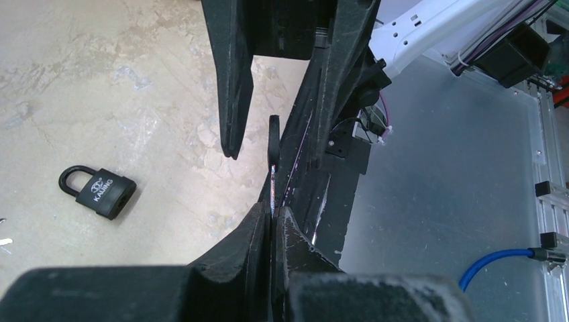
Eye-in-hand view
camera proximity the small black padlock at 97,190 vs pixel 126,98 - The small black padlock at 97,190
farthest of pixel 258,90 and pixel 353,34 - Pixel 258,90
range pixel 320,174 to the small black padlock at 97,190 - 32.3 cm
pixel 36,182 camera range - 37.6 cm
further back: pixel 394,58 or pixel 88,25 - Pixel 88,25
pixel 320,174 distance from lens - 48.8 cm
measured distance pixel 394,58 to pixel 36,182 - 51.0 cm
